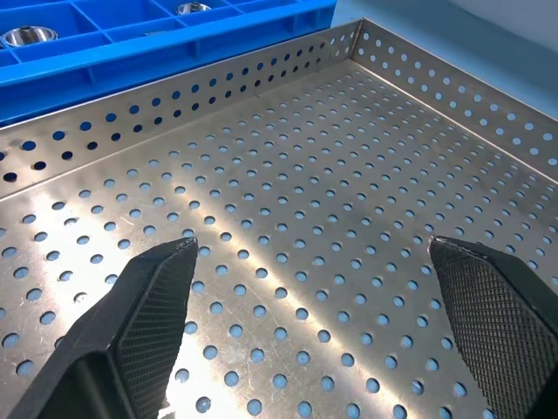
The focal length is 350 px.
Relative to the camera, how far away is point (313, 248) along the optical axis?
0.210 m

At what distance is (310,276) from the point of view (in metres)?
0.197

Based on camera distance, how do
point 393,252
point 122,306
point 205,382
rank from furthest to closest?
point 393,252, point 205,382, point 122,306

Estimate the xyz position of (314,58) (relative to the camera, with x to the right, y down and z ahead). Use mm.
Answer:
(37, -145, 332)

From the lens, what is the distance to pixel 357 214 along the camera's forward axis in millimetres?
233

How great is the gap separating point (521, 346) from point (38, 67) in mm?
232

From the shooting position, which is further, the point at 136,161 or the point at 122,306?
the point at 136,161

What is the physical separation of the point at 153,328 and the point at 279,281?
0.413 ft

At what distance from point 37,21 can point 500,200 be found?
14.74 inches

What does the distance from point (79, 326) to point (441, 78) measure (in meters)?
0.351

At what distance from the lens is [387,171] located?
26.6cm

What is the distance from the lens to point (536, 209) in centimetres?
26.4

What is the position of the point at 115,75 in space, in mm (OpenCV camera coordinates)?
(-100, -83, 212)

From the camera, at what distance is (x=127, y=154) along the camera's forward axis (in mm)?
236

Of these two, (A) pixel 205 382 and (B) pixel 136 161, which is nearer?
(A) pixel 205 382

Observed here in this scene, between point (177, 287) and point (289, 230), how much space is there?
13.4cm

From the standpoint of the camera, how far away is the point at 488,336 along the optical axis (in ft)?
0.242

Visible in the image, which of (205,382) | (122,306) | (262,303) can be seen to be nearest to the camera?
(122,306)

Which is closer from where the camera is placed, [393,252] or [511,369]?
[511,369]

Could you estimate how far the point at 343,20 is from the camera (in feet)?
1.428

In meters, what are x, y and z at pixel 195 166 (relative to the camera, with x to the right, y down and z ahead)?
(-0.056, -0.030, 0.239)

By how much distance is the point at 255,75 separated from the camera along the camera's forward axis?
0.941 ft

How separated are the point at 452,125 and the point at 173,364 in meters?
0.330
